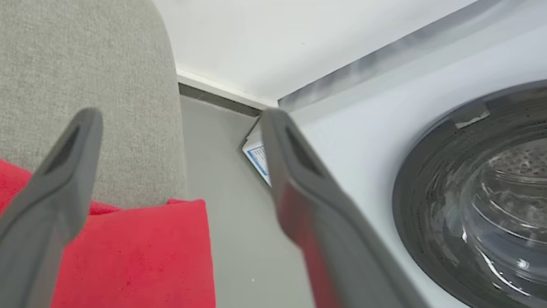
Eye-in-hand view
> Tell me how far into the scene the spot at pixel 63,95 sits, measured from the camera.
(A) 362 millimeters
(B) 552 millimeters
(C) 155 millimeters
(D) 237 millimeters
(D)
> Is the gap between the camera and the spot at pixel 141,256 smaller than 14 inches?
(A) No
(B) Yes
(B)
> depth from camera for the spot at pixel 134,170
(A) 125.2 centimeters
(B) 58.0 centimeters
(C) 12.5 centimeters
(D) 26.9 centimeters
(D)
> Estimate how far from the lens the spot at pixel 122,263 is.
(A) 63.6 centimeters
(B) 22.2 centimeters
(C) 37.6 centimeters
(B)
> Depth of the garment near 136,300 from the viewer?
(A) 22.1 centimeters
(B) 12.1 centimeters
(A)
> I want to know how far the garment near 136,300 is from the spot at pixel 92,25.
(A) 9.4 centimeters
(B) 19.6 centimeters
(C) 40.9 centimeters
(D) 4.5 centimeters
(B)
